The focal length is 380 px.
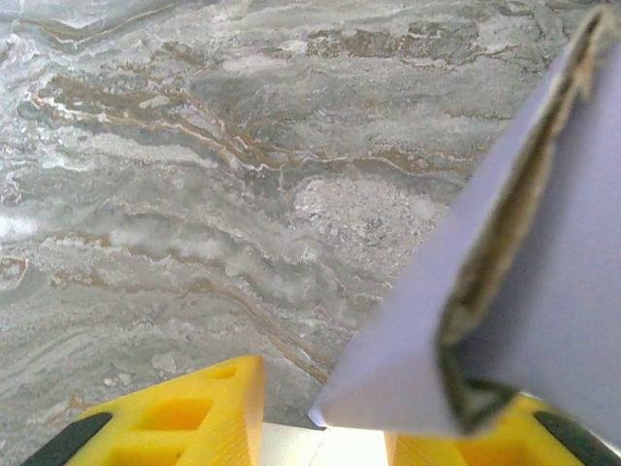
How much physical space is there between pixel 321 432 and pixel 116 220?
13.1 cm

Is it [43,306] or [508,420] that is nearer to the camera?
[508,420]

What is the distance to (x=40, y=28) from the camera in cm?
23.5

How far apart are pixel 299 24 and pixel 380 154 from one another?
11.6 cm

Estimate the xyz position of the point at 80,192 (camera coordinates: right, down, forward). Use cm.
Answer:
(-11.5, -2.0, 18.5)

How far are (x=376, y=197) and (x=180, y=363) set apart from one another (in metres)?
0.118

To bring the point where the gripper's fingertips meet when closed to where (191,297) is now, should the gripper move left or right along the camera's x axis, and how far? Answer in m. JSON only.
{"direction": "left", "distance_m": 0.055}

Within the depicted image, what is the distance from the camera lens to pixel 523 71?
0.244 m

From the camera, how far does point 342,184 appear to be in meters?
0.196

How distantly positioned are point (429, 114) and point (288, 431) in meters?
0.182

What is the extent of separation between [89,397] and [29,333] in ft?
0.126

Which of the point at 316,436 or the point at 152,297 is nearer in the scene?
the point at 316,436

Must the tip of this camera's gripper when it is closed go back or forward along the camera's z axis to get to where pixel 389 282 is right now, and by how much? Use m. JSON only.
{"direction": "forward", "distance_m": 0.081}

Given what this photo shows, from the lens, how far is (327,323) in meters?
0.163

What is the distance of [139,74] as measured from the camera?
223 mm

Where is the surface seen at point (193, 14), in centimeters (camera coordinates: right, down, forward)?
(-8.1, -14.6, 25.0)

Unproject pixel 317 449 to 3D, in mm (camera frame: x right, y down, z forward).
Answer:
(1, 81, 142)

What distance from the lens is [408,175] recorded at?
20.2cm

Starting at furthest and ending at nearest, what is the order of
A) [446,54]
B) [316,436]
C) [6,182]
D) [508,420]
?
1. [446,54]
2. [6,182]
3. [316,436]
4. [508,420]

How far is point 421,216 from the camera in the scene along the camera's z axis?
0.191m

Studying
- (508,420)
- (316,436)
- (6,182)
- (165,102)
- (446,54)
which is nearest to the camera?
(508,420)

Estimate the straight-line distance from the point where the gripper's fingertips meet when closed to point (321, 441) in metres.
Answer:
0.067

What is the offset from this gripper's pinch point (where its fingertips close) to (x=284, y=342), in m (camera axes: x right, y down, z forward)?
(-0.014, 0.010, 0.066)

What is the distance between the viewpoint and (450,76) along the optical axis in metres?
0.238

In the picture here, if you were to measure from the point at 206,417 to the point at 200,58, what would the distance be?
8.82 inches

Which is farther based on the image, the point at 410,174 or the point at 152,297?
the point at 410,174

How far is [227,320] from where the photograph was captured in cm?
16.1
